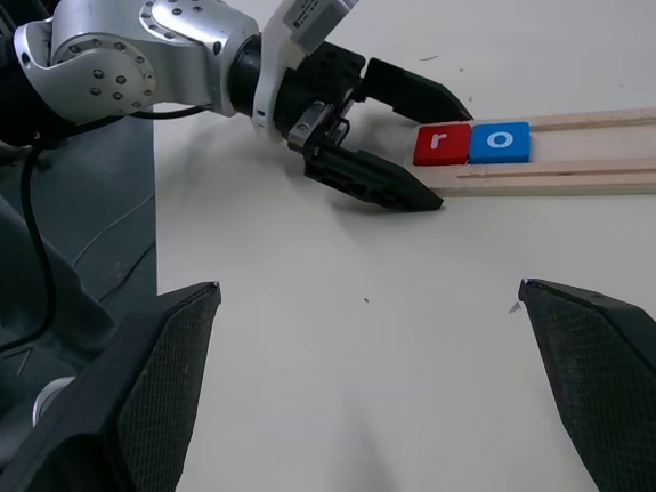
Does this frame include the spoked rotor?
no
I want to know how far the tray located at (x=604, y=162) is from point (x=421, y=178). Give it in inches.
3.8 inches
